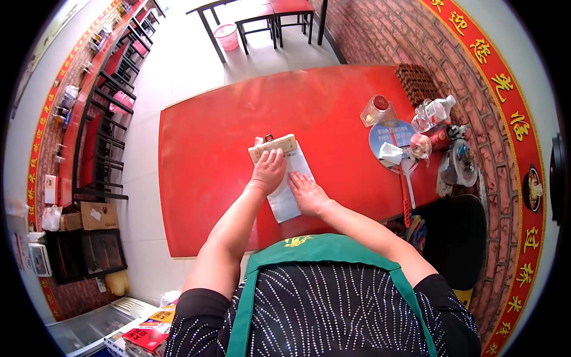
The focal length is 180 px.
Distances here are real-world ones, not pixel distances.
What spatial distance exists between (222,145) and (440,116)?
2.476 ft

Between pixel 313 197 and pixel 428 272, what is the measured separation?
1.079ft

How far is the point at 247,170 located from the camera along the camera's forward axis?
56.1 centimetres

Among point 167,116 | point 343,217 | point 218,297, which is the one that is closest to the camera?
point 218,297

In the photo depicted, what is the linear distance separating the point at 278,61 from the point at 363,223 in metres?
1.758

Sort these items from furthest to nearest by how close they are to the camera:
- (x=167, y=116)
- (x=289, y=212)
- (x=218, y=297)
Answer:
(x=167, y=116) → (x=289, y=212) → (x=218, y=297)

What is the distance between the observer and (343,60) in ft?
4.711

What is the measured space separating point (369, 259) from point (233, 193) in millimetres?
447

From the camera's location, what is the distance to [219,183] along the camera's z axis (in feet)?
1.827

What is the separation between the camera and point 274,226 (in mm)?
533

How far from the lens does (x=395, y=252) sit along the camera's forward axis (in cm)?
25.6

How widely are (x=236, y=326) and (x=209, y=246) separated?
15.2 cm

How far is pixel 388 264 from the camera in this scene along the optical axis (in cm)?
19.1

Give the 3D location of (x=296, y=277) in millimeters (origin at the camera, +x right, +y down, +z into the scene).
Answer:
(13, 110, 185)

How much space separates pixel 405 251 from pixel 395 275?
0.105 m

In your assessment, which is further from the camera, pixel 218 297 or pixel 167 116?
pixel 167 116

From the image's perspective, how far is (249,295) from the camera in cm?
16.2

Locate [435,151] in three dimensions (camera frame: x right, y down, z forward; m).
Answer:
(0.876, -0.162, 0.796)

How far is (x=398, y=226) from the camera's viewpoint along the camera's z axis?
28.24 inches

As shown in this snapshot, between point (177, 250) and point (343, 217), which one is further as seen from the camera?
point (177, 250)

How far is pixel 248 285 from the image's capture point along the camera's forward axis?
177mm

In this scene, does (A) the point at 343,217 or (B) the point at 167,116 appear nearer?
(A) the point at 343,217

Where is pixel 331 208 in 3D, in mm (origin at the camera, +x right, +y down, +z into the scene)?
(110, 70, 423)
